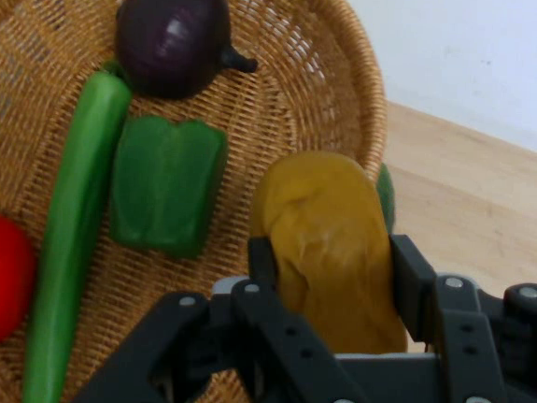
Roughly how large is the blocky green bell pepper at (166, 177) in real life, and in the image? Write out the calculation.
Actual size ~ 7.2 cm
Edges: (152, 247), (178, 124)
Apparent size = sqrt((178 - 152)**2 + (247 - 124)**2) = 126 px
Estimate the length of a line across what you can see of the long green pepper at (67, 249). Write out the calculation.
Actual size ~ 2.9 cm
Edges: (43, 244), (91, 255)
Apparent size = sqrt((91 - 43)**2 + (255 - 244)**2) = 49 px
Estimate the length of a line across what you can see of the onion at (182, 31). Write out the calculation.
Actual size ~ 7.4 cm
Edges: (116, 57), (229, 13)
Apparent size = sqrt((229 - 116)**2 + (57 - 13)**2) = 121 px
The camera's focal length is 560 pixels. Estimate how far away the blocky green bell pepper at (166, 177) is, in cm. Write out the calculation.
Distance from the camera = focal length * actual size / apparent size = 560 * 7.2 / 126 = 32.0 cm
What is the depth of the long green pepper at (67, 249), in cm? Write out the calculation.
Distance from the camera = focal length * actual size / apparent size = 560 * 2.9 / 49 = 33.1 cm
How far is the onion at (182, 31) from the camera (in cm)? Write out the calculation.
Distance from the camera = focal length * actual size / apparent size = 560 * 7.4 / 121 = 34.2 cm
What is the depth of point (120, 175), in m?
0.314
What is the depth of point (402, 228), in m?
0.378
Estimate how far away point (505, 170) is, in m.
0.386
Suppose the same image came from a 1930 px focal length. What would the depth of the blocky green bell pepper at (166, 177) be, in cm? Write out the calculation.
Distance from the camera = focal length * actual size / apparent size = 1930 * 7.2 / 126 = 110.3 cm
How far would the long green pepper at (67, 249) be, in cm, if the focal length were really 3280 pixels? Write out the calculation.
Distance from the camera = focal length * actual size / apparent size = 3280 * 2.9 / 49 = 194.1 cm
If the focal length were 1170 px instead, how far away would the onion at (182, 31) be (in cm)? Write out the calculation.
Distance from the camera = focal length * actual size / apparent size = 1170 * 7.4 / 121 = 71.6 cm
